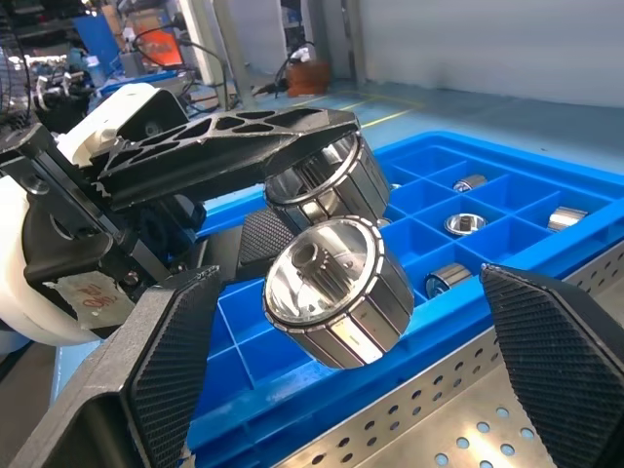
(1) In this image, which is closer: point 515,311 or point 268,97?
Solution: Point 515,311.
(2) is point 313,388 closer than 10 inches to the camera
True or false?
Solution: True.
(3) Report the depth value at point 124,221.
Solution: 4.8 inches.
(4) If I'm looking through this camera, how far away is point 117,205?
Solution: 4.7 inches.
